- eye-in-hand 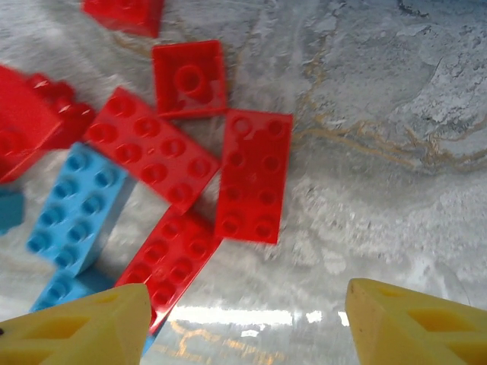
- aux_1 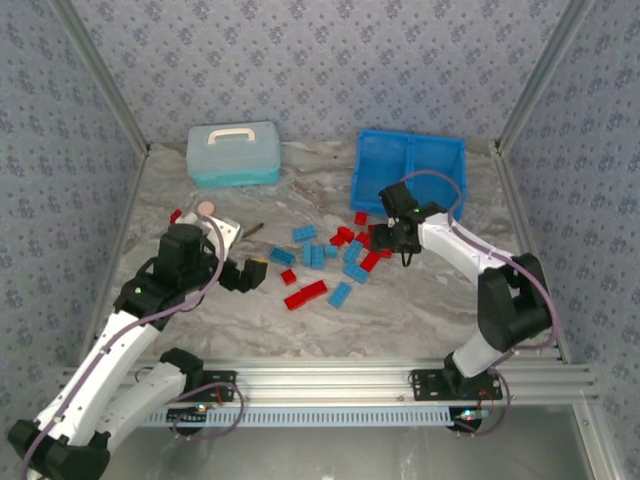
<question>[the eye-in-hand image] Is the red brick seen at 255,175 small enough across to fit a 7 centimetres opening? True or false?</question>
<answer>true</answer>
